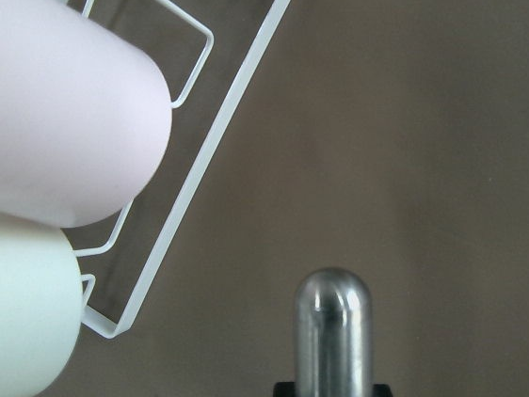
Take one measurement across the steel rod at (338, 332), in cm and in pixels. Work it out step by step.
Actual size ≈ 2.0 cm
Endpoints: (296, 332), (370, 332)
Apparent size = 370 - 296 = 74 px
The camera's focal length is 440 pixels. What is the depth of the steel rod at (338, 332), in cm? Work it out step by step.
Distance = focal length · actual size / apparent size = 440 · 2.0 / 74 = 11.9 cm
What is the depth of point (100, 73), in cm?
13.4
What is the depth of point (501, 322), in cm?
20.5
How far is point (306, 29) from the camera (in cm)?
23.2
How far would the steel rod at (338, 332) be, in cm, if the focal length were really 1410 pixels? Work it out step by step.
Distance = focal length · actual size / apparent size = 1410 · 2.0 / 74 = 38.1 cm
